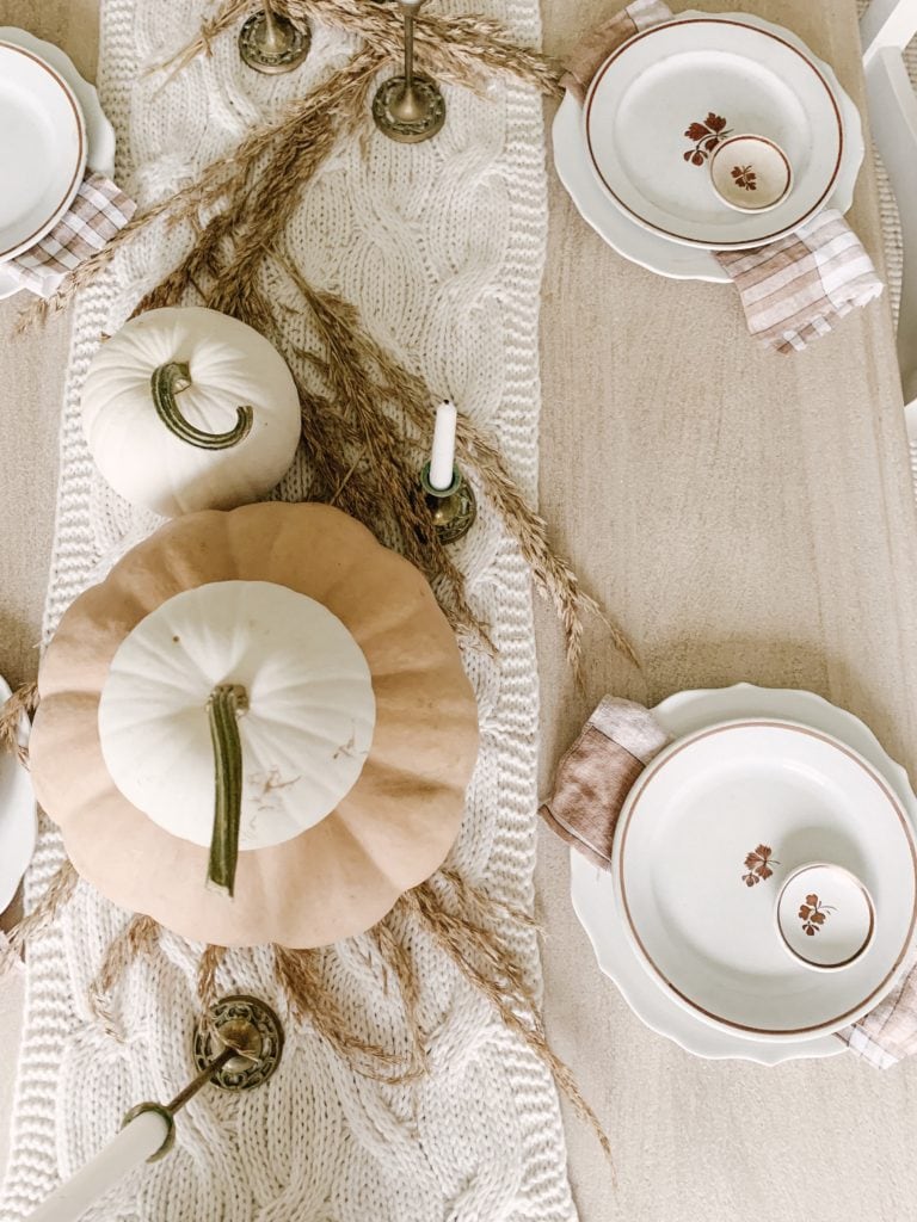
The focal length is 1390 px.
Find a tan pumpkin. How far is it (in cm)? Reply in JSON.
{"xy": [281, 671], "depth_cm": 94.1}
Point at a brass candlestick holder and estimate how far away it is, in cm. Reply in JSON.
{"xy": [225, 1056], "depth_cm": 106.2}
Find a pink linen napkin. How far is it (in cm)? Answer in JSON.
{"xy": [73, 235], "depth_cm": 126.0}
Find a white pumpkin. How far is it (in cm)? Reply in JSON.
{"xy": [258, 710], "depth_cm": 93.3}
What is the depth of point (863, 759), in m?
1.123
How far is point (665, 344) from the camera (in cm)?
127.6
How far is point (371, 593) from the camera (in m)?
1.030
